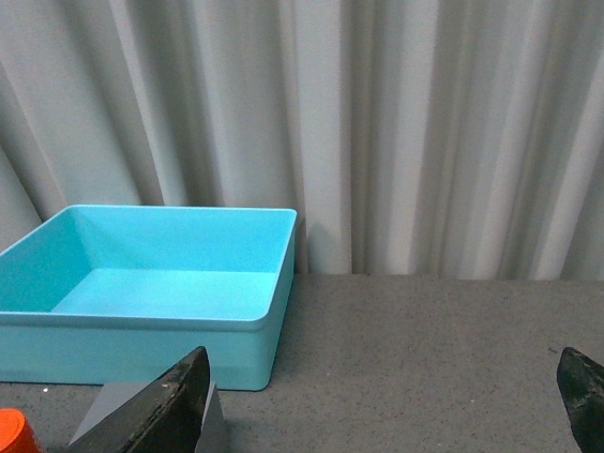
the cylinder at (15, 444) height off gripper centerline, wrist view (millimetres; count down as positive): 185
the cylinder at (15, 444) sideways distance from gripper (millimetres; use signs: + is left): 232
depth reading for the cylinder at (15, 444) (millimetres): 291
